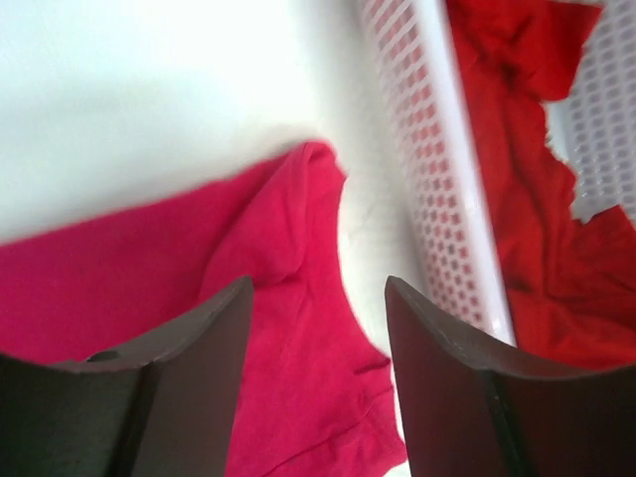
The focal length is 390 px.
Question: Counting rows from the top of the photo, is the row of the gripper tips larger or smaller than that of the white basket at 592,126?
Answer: larger

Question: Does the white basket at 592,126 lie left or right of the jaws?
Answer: right

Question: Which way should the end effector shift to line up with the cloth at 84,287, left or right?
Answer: left

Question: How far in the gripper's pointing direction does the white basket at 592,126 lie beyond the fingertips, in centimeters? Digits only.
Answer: 20.5

